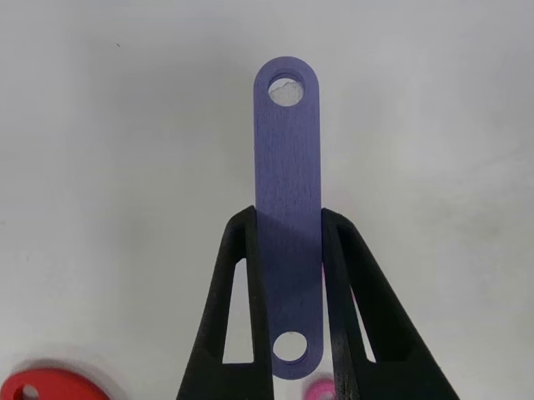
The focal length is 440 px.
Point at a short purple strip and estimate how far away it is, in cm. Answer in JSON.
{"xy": [288, 170], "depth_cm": 11.8}
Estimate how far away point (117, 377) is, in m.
0.183
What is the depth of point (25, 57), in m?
0.192
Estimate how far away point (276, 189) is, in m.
0.119
